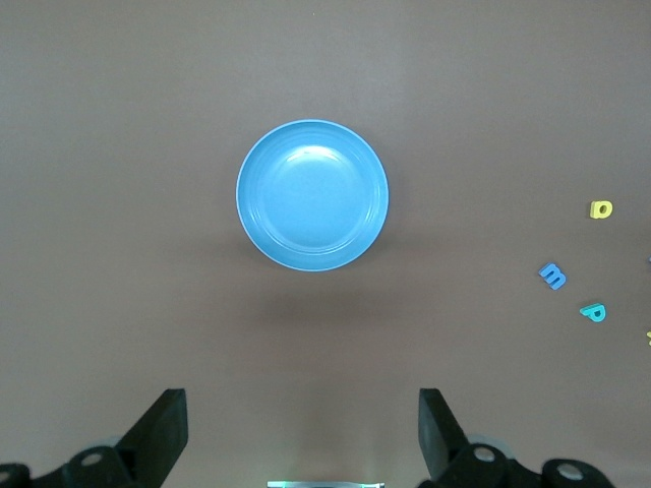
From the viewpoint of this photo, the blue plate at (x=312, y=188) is 0.529 m away.
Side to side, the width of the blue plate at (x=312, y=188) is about 0.197 m.
